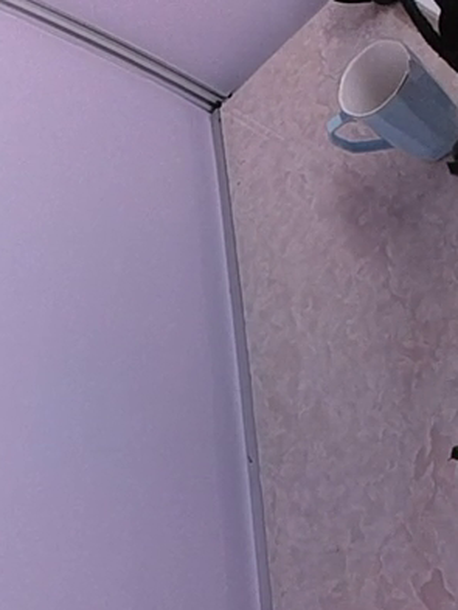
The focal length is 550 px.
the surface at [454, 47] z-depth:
201 mm
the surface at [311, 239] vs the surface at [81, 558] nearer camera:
The surface at [81, 558]
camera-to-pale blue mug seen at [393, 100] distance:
424 mm
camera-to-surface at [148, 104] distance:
846 mm
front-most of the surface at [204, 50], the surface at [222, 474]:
The surface at [222, 474]
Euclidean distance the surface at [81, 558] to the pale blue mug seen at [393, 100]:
480 mm
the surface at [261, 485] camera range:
576 mm
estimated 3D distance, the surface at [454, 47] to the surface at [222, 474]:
503 mm
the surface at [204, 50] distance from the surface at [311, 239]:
465 mm
